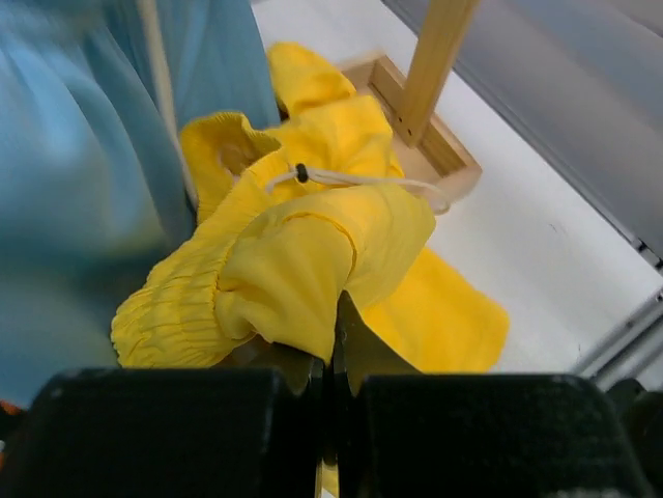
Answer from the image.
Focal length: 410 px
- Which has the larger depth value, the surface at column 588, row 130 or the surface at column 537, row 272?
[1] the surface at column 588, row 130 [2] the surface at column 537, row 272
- 1
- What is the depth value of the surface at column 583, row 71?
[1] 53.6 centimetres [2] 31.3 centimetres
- 1
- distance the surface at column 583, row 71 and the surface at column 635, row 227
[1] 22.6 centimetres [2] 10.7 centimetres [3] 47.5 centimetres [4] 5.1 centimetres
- 1
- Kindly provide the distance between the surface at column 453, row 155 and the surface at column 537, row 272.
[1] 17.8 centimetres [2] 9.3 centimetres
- 1
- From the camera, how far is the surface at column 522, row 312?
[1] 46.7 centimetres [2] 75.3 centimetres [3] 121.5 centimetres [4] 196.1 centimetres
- 1
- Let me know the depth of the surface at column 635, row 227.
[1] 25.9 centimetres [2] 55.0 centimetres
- 2
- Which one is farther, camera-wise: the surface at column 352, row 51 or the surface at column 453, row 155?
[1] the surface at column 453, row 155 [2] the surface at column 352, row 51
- 2
